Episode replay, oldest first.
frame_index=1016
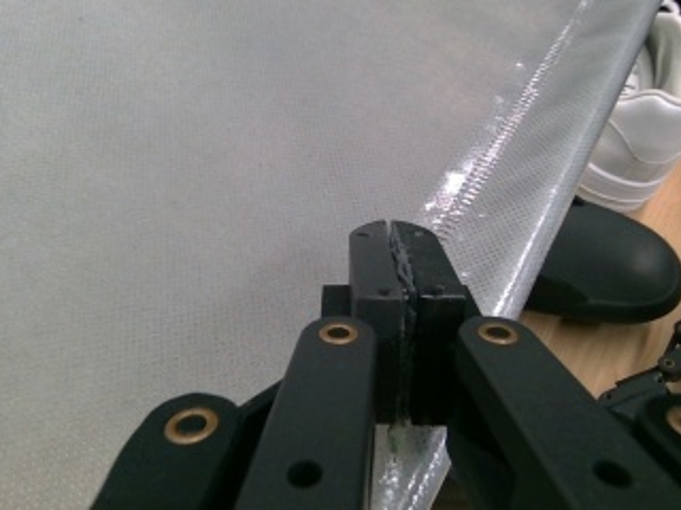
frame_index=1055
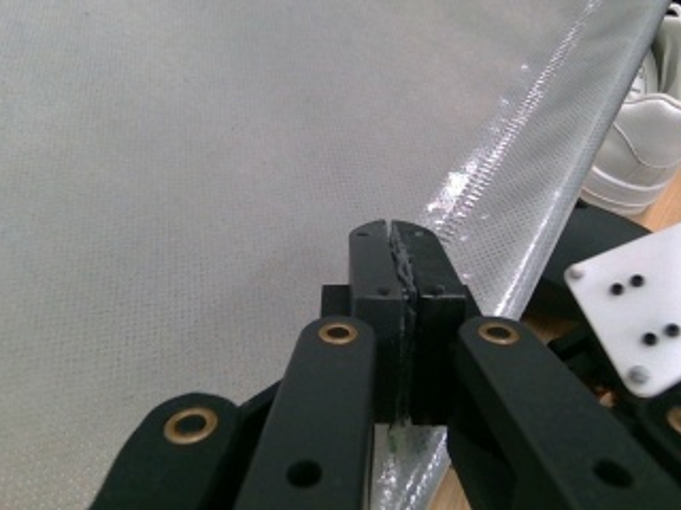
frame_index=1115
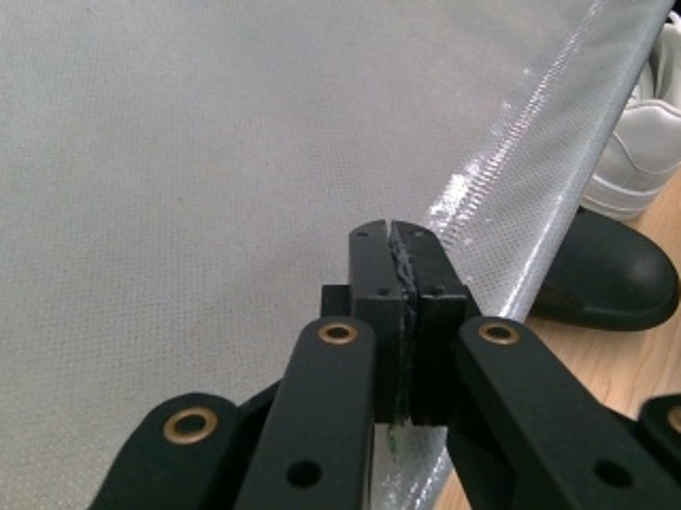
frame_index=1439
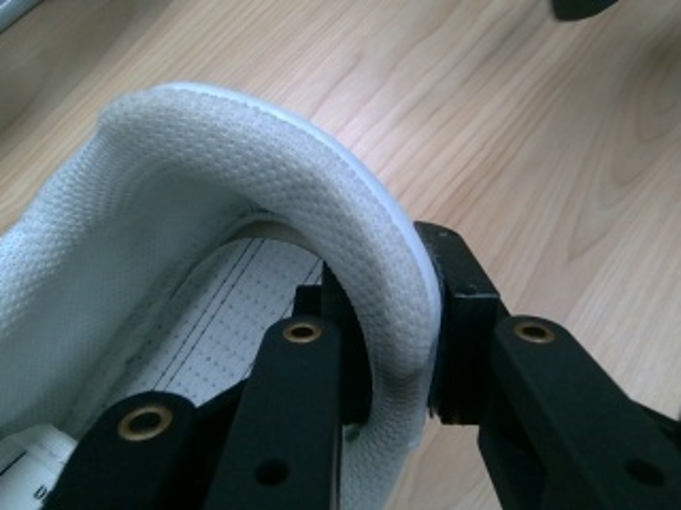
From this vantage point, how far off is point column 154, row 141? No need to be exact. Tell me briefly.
Maybe 82 mm.
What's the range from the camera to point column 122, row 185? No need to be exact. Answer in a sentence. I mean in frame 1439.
Its depth is about 91 mm.
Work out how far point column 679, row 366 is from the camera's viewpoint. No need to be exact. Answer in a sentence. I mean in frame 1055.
That's 152 mm.
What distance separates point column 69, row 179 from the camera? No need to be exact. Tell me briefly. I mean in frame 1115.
Roughly 148 mm.
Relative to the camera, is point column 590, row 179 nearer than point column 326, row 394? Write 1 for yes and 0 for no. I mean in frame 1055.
0
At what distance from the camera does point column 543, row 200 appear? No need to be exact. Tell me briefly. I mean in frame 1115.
About 113 mm.
